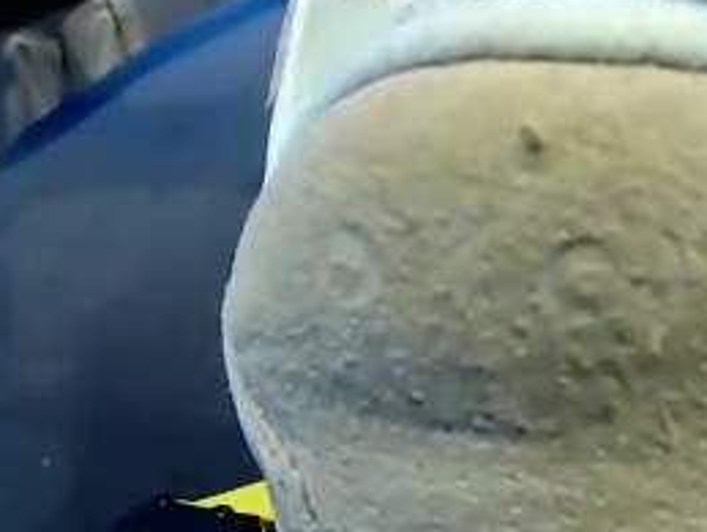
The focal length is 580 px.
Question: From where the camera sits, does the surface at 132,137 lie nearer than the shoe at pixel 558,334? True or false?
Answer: False

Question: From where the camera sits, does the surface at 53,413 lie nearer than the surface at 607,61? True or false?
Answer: False

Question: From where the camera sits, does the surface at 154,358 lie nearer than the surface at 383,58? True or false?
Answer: False

